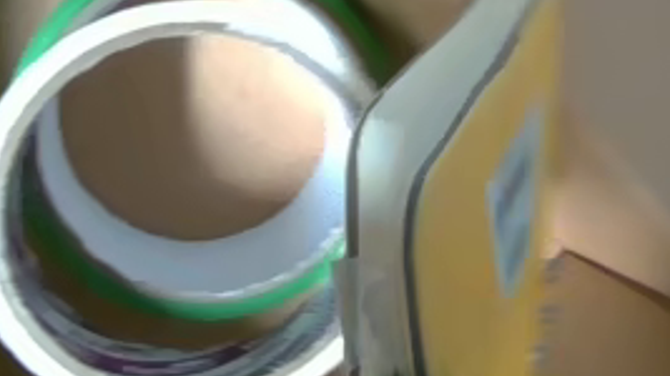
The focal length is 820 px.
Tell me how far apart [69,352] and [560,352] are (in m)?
0.14

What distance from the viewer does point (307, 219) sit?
0.793 feet

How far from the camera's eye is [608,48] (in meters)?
0.18

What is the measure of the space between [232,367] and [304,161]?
0.253ft

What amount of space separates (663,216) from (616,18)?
52 mm

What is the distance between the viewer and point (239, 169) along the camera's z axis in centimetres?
24.7

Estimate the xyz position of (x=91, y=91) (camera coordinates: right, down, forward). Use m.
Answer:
(-0.066, -0.027, 0.234)

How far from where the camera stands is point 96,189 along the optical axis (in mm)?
239

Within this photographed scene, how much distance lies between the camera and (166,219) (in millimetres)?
245

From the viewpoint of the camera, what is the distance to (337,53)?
0.632 feet

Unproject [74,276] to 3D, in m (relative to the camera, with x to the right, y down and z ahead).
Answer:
(-0.063, 0.022, 0.211)

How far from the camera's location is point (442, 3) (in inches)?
6.30

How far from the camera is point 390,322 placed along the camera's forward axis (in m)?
0.09

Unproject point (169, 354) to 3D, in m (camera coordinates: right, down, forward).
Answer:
(-0.038, 0.039, 0.202)

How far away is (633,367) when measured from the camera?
0.21 m
